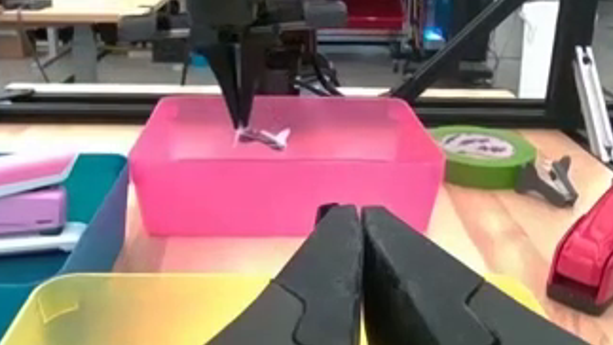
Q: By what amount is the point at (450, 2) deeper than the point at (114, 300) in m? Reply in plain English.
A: 3.563 m, approximately.
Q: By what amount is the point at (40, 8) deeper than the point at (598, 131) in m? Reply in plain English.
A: 1.292 m, approximately.
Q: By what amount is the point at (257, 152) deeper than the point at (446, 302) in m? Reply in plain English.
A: 0.566 m, approximately.
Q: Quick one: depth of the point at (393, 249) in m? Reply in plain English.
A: Somewhere near 0.086 m.
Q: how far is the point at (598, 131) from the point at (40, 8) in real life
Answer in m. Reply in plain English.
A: That's roughly 1.843 m.
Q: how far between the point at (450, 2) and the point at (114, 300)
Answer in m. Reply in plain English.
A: Estimated: 3.884 m.
